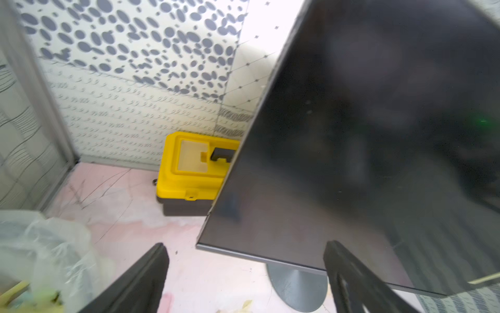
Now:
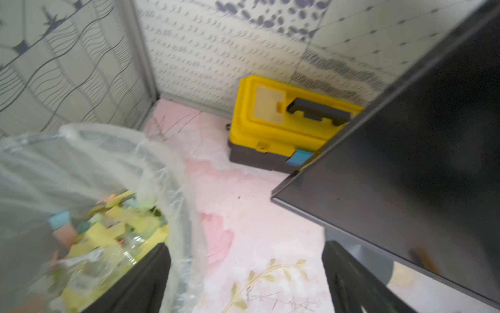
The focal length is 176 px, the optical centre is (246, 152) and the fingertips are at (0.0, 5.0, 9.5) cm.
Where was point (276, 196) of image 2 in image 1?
[199, 242]
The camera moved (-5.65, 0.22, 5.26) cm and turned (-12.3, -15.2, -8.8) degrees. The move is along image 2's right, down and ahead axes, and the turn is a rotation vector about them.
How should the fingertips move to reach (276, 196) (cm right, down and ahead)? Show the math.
Same point in image 1: (199, 242)
Lens distortion: small
Without the rotation = (199, 242) rotated by (12.3, 15.2, 8.8) degrees = (240, 192)
Shift in x = 240 − 276 = -36 px
Pixels from centre = 240 − 246 = -6 px
Depth = (focal length × move right − pixels from centre × move ahead) ÷ shift = (176 × (-5.65) − (-6) × 5.26) ÷ (-36) = (-994.4 − (-31.56)) ÷ (-36) = -962.84 ÷ (-36) = 26.7 cm
Right of the camera ≈ 4.5 cm
Down from the camera ≈ 6.3 cm
Offset = (right, down, depth) − fingertips = (4.5, 6.3, 26.7) − (0.0, 5.0, 9.5) = (4.5, 1.3, 17.2) cm
Between the fingers? no
